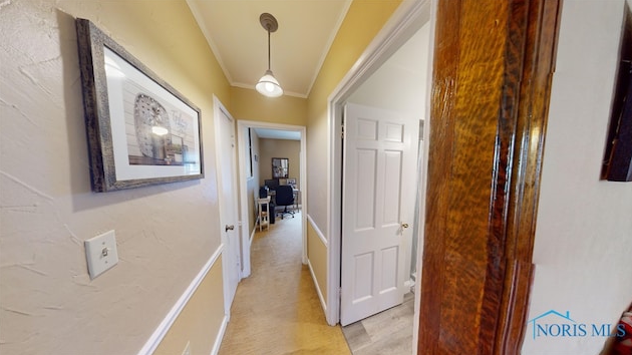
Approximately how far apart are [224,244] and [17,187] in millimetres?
1398

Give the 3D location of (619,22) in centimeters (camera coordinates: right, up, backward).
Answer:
(40, 20, -25)

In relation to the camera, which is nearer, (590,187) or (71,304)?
(590,187)

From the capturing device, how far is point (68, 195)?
49cm

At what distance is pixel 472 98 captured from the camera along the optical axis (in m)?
0.21

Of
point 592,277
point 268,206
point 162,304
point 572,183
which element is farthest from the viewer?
point 268,206

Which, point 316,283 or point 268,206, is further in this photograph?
point 268,206

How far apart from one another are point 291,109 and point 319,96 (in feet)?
1.97

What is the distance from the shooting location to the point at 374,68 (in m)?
1.01

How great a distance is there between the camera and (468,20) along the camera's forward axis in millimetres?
211

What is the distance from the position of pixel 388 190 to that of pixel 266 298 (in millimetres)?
1658

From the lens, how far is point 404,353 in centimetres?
141

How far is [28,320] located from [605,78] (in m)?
1.08

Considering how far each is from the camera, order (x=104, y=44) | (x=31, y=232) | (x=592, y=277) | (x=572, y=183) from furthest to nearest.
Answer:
(x=104, y=44)
(x=31, y=232)
(x=592, y=277)
(x=572, y=183)

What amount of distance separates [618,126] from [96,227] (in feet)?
3.67

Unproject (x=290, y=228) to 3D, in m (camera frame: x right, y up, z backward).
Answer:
(-0.54, -1.08, -4.05)

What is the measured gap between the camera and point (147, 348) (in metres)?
0.72

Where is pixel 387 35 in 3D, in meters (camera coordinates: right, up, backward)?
(0.30, 0.59, -0.79)

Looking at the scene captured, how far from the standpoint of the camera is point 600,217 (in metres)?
0.28

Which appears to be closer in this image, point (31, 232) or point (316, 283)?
point (31, 232)

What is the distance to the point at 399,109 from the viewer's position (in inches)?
64.3

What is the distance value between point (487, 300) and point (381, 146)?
1443 millimetres

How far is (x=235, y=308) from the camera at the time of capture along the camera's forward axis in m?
1.86
